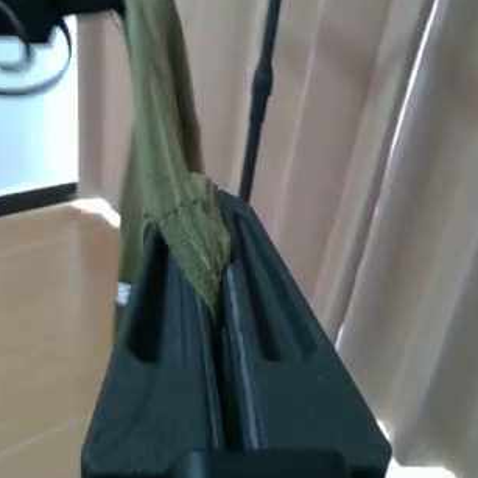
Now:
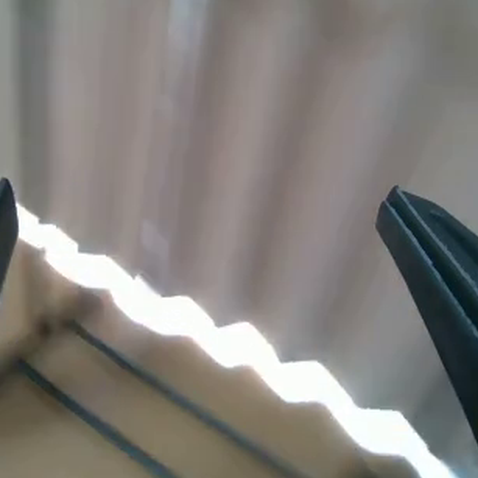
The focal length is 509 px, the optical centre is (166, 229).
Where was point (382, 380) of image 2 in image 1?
out of view
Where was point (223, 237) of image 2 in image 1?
[419, 343]
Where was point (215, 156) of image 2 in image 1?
[418, 257]
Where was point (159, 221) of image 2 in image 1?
[348, 316]
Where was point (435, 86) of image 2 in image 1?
out of view
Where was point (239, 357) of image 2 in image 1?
out of view
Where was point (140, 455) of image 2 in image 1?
out of view
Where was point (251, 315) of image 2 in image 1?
[445, 436]
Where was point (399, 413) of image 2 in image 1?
out of view
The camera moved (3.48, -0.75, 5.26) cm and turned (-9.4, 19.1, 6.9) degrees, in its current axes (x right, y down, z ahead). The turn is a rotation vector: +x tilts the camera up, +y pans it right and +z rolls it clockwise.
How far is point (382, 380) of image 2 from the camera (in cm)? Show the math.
Match in image 1: out of view, so can't triangulate
Depth ≈ 105.1 cm
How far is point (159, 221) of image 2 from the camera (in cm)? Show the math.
Match in image 1: (348, 316)
Lens distortion: small
Corrected for the turn = (348, 316) rotated by (9.4, -19.1, -6.9) degrees = (174, 217)
Disparity in x = 174 − 159 = 15 px
Pixels from centre = 174 − 166 = 8 px
Depth = (focal length × move right − pixels from centre × move ahead) / disparity = (509 × 3.48 − 8 × 5.26) / 15 = (1771.32 − 42.08) / 15 = 1729.24 / 15 = 115.3 cm
